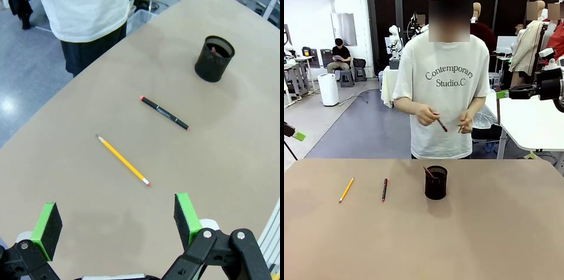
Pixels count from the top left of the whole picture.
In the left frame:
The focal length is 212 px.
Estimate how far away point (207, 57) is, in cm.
45.1
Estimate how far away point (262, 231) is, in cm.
37.4
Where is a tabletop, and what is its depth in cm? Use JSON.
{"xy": [229, 175], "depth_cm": 42.7}
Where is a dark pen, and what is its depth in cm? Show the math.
Location: (165, 112)
Edges: (141, 97), (188, 128)
Size in pixels = sqrt((188 - 141)^2 + (128 - 97)^2) = 56 px
Actual size ≈ 13.4 cm
Distance from the camera = focal length * actual size / size in pixels = 212 * 13.4 / 56 = 50.7 cm
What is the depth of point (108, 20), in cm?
68.1
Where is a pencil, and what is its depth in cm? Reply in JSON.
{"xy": [123, 162], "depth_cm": 44.3}
